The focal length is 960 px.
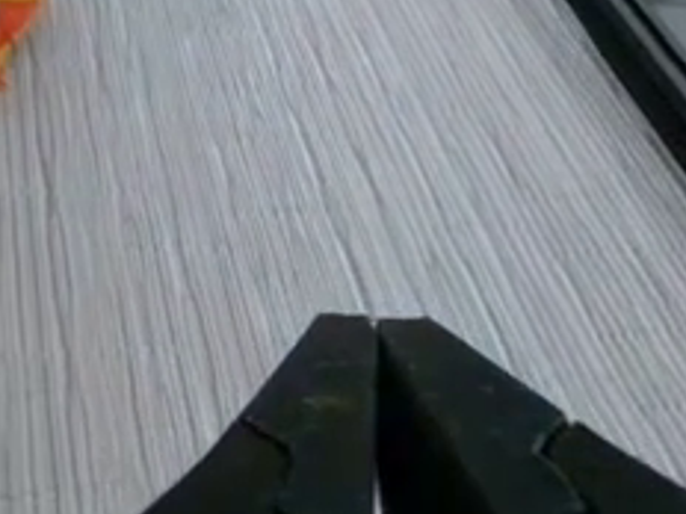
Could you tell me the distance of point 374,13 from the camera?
36.2cm

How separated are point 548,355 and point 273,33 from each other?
149 millimetres

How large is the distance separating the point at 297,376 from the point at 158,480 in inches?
5.52

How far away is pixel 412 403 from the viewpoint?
8.5 cm

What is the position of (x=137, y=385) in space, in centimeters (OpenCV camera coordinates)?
(-4.9, 3.0, 22.9)

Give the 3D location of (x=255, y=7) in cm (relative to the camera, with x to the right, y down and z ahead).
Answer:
(-3.2, -9.2, 34.3)

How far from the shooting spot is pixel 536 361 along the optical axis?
0.884ft

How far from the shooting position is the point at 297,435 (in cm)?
7.3

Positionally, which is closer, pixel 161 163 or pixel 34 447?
pixel 34 447

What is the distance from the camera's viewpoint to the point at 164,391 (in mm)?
229

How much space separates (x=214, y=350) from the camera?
0.790ft

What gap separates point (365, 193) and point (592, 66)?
136mm

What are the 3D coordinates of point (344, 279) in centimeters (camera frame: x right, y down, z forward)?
(0.0, 0.6, 26.9)

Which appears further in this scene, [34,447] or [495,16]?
[495,16]

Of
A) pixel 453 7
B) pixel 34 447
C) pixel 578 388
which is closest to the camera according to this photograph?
pixel 34 447

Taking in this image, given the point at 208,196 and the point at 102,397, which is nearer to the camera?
the point at 102,397

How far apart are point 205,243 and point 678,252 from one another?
0.155 meters

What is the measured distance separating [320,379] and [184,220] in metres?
0.188

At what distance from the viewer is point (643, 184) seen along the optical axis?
1.100ft

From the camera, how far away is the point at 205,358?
9.41 inches

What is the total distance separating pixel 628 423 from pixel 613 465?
203mm

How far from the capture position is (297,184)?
288 mm

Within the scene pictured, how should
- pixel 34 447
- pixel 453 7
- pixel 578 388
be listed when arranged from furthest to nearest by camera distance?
1. pixel 453 7
2. pixel 578 388
3. pixel 34 447
